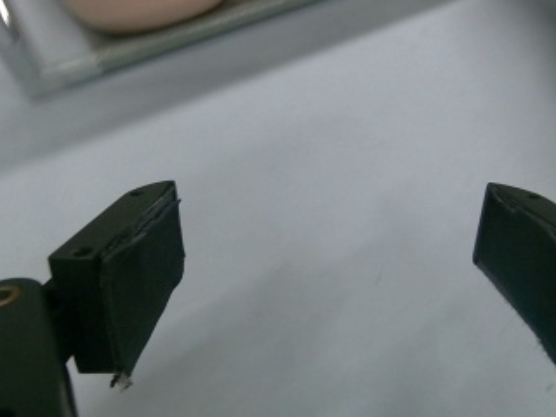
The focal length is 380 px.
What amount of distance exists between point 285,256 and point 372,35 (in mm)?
147

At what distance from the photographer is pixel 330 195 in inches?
6.31

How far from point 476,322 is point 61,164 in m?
0.18

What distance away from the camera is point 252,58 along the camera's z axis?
0.20 m

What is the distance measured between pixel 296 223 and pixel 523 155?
0.12 m

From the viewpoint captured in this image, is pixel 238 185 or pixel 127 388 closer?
pixel 127 388

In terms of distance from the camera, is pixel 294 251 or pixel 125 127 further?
pixel 125 127

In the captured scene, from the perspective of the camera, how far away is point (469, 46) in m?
0.21

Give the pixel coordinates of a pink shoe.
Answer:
(146, 9)

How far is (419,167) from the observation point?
0.550 feet

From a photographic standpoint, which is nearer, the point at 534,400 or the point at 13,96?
the point at 534,400

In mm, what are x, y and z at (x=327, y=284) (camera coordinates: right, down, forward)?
(19, 28, 141)

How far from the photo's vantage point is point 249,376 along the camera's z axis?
125 mm

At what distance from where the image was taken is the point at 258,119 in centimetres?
18.2

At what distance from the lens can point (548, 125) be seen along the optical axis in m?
0.18

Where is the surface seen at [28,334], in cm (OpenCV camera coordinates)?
(-3.5, 1.8, 5.5)

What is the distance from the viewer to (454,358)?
0.414 ft

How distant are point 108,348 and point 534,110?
216 mm
